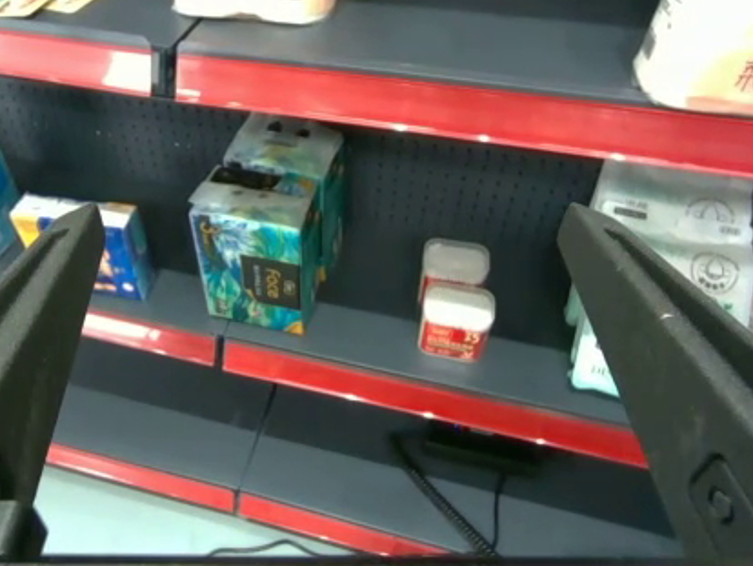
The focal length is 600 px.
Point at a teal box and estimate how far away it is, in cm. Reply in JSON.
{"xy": [251, 208], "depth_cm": 66.0}
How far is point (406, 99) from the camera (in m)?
0.469
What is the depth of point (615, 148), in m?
0.445
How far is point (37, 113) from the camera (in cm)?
94.6
